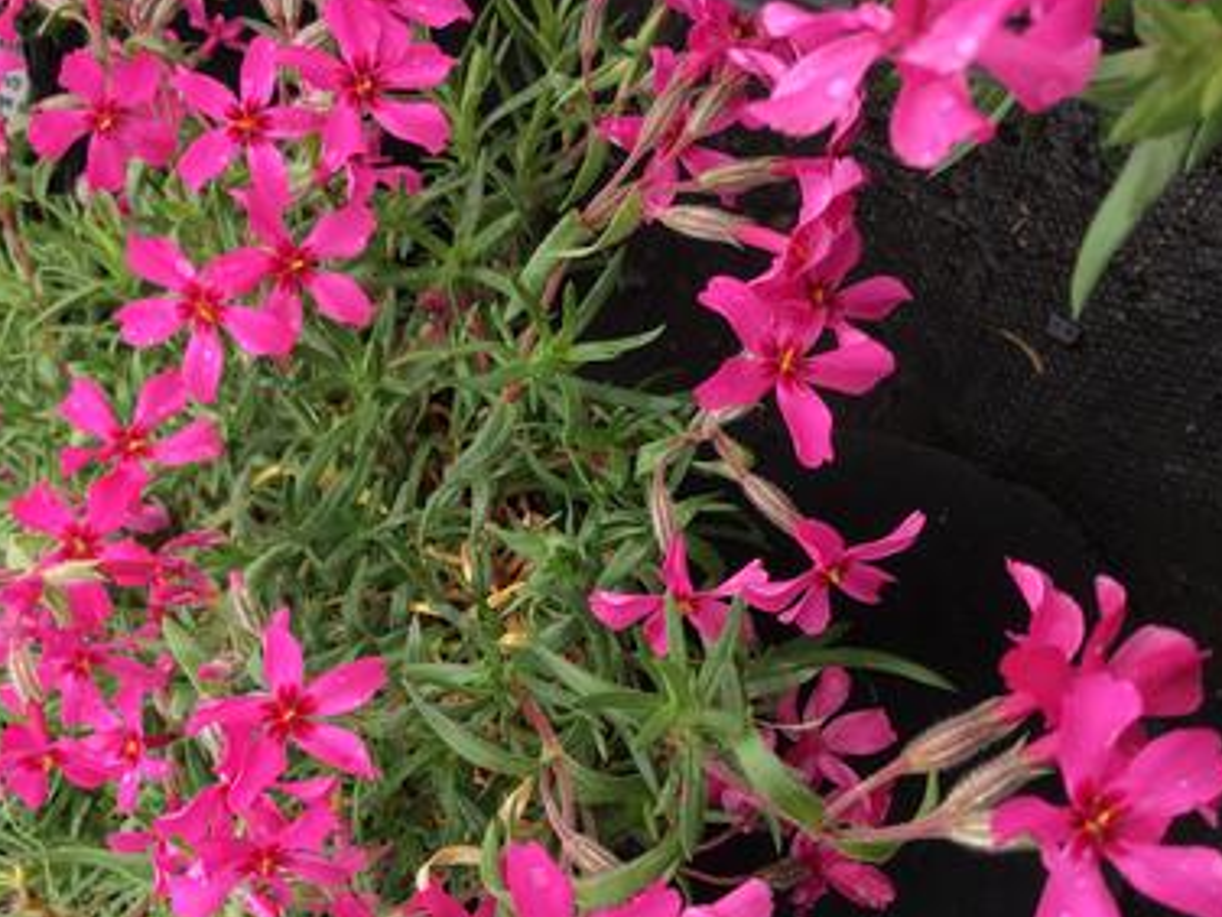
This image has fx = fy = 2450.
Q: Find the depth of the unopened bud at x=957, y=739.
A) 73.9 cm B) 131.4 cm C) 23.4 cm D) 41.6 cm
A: C) 23.4 cm
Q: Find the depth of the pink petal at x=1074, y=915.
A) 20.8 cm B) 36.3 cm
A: A) 20.8 cm
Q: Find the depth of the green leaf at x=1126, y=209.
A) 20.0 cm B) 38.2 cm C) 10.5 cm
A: A) 20.0 cm
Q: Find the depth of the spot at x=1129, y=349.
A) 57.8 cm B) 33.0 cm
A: B) 33.0 cm
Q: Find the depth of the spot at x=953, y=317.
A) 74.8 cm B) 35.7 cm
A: B) 35.7 cm
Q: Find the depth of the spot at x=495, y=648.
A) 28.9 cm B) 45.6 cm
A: A) 28.9 cm
